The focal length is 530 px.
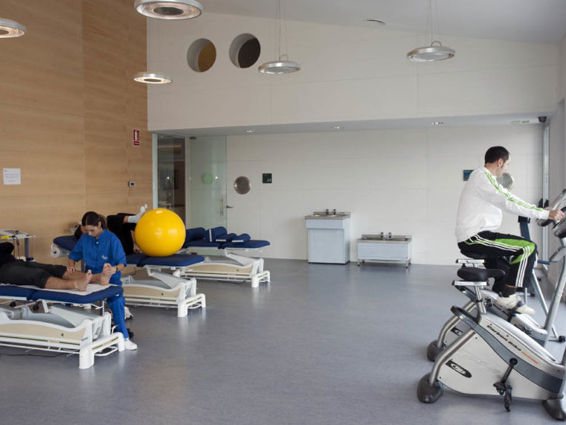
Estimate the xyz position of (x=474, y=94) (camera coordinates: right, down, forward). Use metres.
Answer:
(2.67, -1.65, 7.57)

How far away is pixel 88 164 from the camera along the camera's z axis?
7741 millimetres

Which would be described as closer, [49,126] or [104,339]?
[104,339]

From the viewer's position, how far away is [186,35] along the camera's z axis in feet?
29.6

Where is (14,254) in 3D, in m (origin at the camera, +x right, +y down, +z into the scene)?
(-3.47, 0.54, 6.78)

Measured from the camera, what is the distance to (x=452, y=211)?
30.4ft

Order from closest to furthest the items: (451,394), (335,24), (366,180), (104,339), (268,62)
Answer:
(451,394) → (104,339) → (268,62) → (335,24) → (366,180)

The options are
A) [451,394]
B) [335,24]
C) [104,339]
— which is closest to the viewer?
[451,394]

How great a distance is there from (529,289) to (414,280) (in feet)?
5.20

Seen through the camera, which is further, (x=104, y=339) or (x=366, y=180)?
(x=366, y=180)

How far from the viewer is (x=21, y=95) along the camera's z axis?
6594 millimetres

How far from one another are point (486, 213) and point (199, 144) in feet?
24.1

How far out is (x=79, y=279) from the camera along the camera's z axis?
4.83 meters

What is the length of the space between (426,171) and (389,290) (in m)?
2.96

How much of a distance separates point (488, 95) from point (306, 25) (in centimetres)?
289

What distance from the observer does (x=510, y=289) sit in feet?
13.3

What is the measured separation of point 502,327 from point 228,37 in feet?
22.3

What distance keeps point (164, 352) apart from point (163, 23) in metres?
6.43

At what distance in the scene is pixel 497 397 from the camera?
12.3 ft

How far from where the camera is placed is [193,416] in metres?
3.41

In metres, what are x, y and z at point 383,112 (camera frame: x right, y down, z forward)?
(1.48, -1.49, 7.96)

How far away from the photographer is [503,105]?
24.4 feet

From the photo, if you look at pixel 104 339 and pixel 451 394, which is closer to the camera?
pixel 451 394
